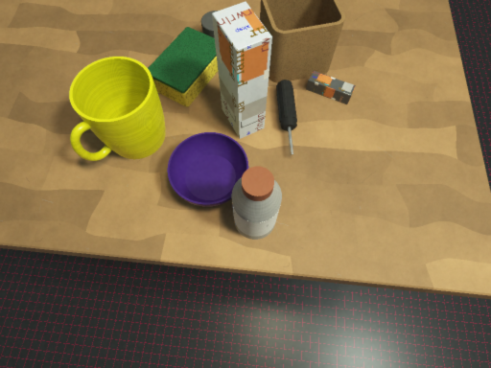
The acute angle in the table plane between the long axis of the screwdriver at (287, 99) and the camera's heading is 2°.
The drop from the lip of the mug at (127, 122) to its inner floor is 94 mm.
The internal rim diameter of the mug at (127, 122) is 85 mm.
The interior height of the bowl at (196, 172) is 29 mm.
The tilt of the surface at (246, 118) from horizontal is 90°.
